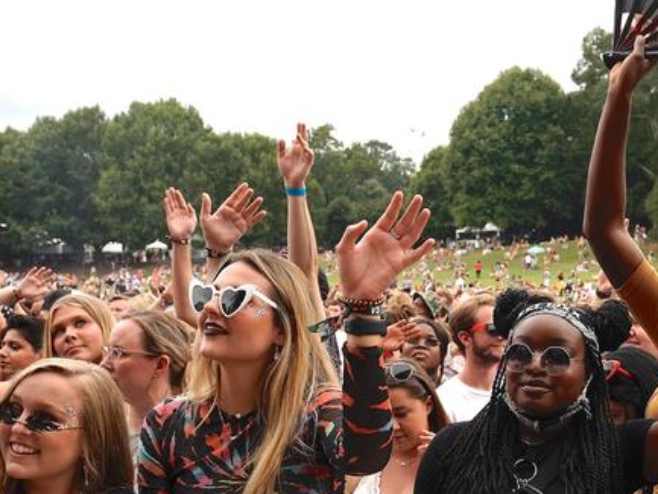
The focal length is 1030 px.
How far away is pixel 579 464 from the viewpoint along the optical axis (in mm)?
2958

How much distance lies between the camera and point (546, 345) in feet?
10.2

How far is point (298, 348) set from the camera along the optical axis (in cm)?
316

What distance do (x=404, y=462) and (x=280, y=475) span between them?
1626 millimetres

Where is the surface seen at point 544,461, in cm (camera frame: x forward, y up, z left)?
(301, -64, -64)

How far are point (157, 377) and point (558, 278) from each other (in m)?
38.9

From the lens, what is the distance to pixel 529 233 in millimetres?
77503

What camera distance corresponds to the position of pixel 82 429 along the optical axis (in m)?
3.09

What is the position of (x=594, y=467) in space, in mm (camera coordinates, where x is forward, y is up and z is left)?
(2926, -640, -771)

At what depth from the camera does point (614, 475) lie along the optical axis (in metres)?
2.94

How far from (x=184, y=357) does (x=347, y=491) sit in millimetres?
972

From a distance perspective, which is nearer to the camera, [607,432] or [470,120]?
[607,432]

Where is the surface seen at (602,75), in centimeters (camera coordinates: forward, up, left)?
(6991, 1177, -1872)

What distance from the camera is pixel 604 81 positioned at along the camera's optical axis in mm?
70821

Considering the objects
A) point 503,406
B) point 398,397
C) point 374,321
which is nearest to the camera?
point 374,321

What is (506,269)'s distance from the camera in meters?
54.1

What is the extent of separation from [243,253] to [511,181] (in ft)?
240

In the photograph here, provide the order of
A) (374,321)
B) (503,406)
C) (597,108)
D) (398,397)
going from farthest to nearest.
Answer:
1. (597,108)
2. (398,397)
3. (503,406)
4. (374,321)

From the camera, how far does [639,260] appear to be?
3.60m

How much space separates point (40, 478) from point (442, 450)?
119 cm

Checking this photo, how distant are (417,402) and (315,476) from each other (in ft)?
5.20

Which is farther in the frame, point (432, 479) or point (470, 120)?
point (470, 120)
